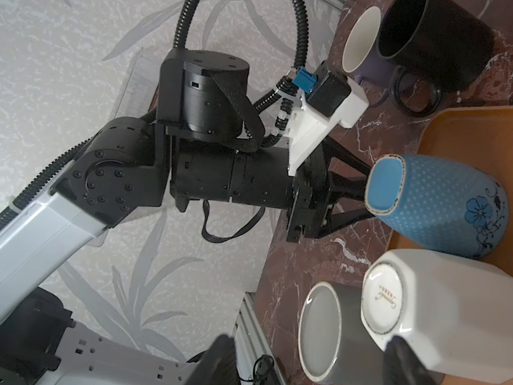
Were the photo printed and hung upside down on a wall, which of the blue dotted mug near (440, 200) or the black mug near (436, 42) would be seen nearer the floor? The black mug.
Which vertical edge of the frame is not the closest one to the blue dotted mug near (440, 200), right or left? Left.
